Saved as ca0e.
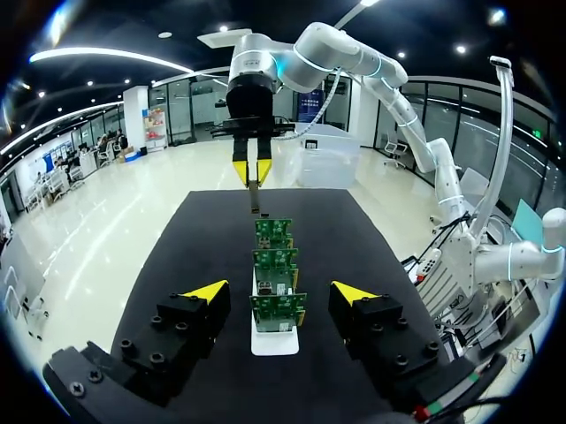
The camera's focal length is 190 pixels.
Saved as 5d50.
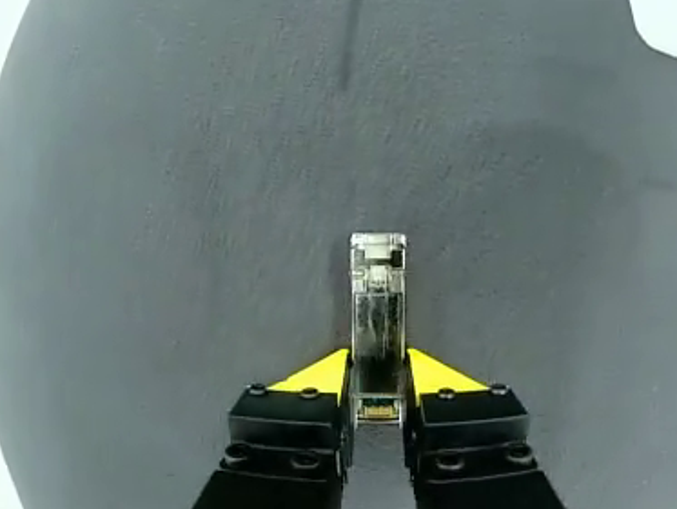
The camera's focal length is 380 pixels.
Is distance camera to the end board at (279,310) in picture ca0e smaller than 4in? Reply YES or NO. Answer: NO
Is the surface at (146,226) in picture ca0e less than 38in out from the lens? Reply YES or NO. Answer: NO
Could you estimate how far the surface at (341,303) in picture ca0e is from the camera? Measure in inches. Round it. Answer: 3
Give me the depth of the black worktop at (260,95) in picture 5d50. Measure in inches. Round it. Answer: 4
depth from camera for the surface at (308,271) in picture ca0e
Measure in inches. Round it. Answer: 16
